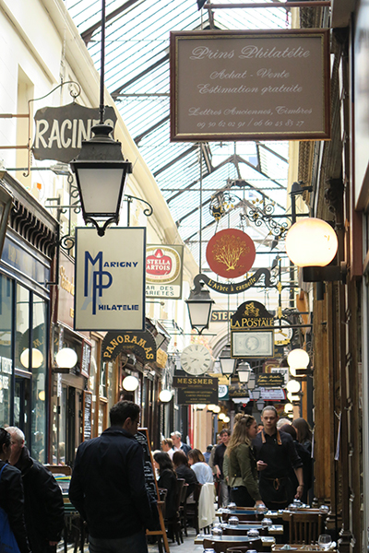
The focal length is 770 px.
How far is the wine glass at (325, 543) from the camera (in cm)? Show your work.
Edges: (325, 534), (325, 550)
Physical size ≈ 11.8 cm
Size in pixels = 550 - 534 = 16 px
Distance from the camera = focal length * physical size / size in pixels = 770 * 11.8 / 16 = 567.9 cm
